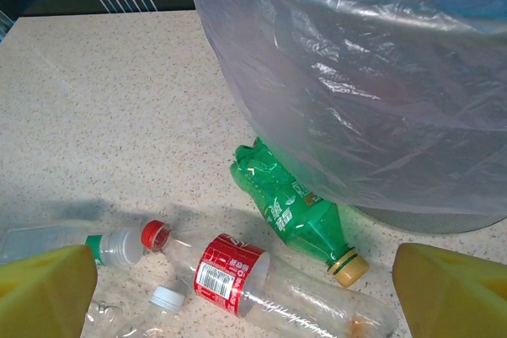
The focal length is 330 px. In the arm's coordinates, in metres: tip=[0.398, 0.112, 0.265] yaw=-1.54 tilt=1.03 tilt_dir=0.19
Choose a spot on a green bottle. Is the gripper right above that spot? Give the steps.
Green bottle: pixel (306, 220)
Where the gripper would land: (313, 312)
Error right in the image ≈ 0.004 m
Error up in the image ≈ 0.069 m
Image right, in the arm's axes = (cos(yaw), sin(yaw)) = (cos(-1.54), sin(-1.54)) = (0.031, -1.000)
Image up, in the arm's axes = (-sin(yaw), cos(yaw)) = (1.000, 0.031)
Move = error right * image right + error up * image up = 0.004 * (0.031, -1.000) + 0.069 * (1.000, 0.031) = (0.069, -0.002) m
Target = tip + move = (0.398, 0.112) + (0.069, -0.002) = (0.467, 0.110) m
Distance to move = sqrt(0.069^2 + (-0.002)^2) = 0.069 m
Lined up (within 0.02 m)? 0.069 >= 0.02, so no
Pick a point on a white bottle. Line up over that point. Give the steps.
White bottle: pixel (118, 247)
Where the gripper would land: (313, 312)
Error right in the image ≈ -0.189 m
Error up in the image ≈ 0.062 m
Image right, in the arm's axes = (cos(yaw), sin(yaw)) = (cos(-1.54), sin(-1.54)) = (0.031, -1.000)
Image up, in the arm's axes = (-sin(yaw), cos(yaw)) = (1.000, 0.031)
Move = error right * image right + error up * image up = -0.189 * (0.031, -1.000) + 0.062 * (1.000, 0.031) = (0.056, 0.191) m
Target = tip + move = (0.398, 0.112) + (0.056, 0.191) = (0.454, 0.303) m
Distance to move = sqrt(0.056^2 + 0.191^2) = 0.199 m
Lined up before the move (within 0.02 m)? 0.199 >= 0.02, so no
